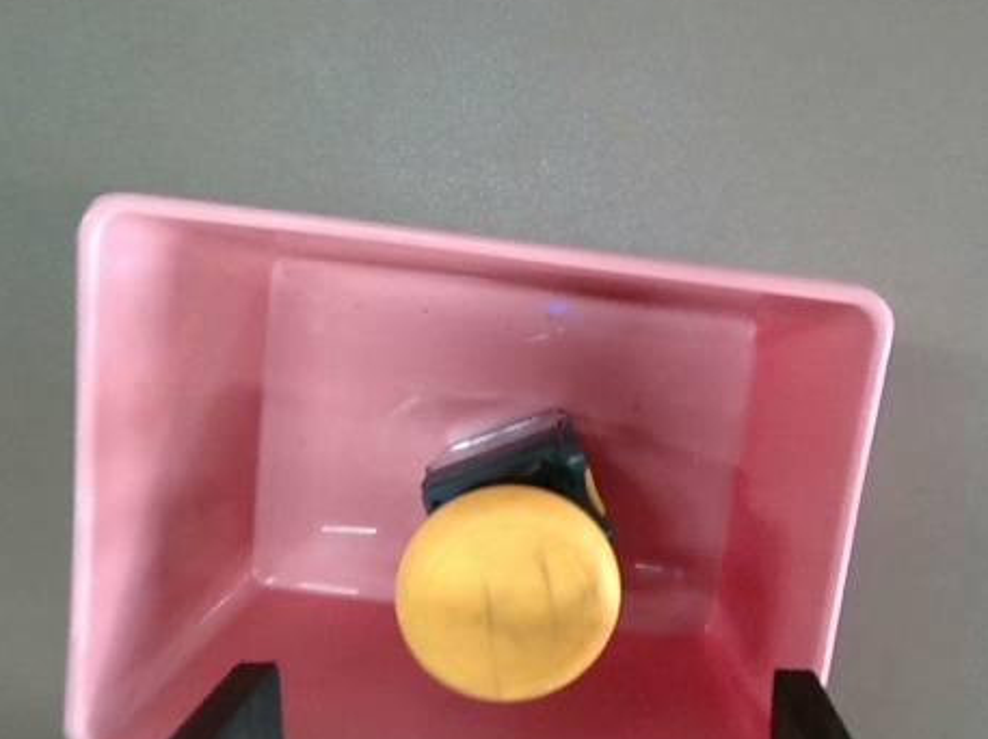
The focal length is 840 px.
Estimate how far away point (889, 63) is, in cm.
20.8
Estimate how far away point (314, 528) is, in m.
0.223
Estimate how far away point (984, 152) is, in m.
0.211
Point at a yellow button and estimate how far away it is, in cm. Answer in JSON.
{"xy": [509, 582], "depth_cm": 14.2}
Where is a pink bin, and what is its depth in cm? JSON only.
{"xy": [284, 361], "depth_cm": 21.6}
